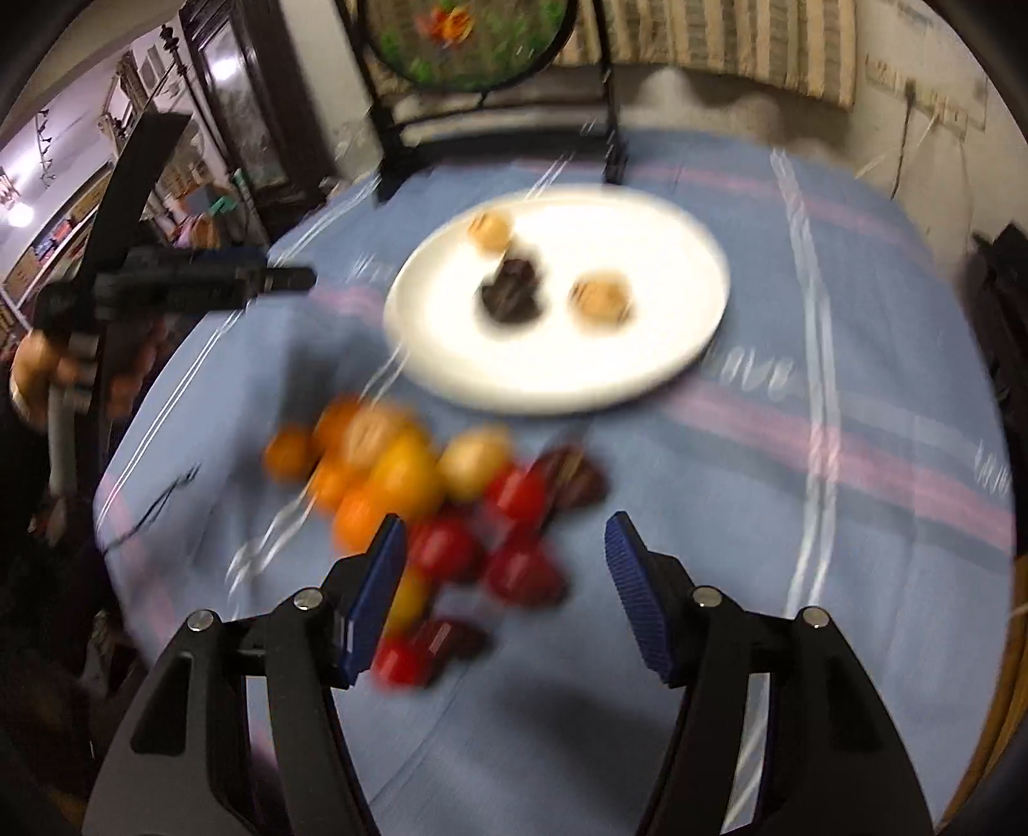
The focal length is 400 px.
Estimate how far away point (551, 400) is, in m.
0.21
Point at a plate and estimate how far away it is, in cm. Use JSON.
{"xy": [554, 364], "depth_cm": 25.7}
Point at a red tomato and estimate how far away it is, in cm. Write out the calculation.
Pixel: (515, 494)
Opposite edges: (489, 484), (547, 504)
Size in the image = √((547 - 489)² + (504 - 484)²) = 61 px
True size ≈ 2.8 cm
Distance = focal length × true size / size in the image = 400 × 2.8 / 61 = 18.4 cm
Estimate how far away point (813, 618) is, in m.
0.06
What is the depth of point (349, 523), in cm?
18.8
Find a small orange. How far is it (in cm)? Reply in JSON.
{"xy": [290, 456], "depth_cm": 23.7}
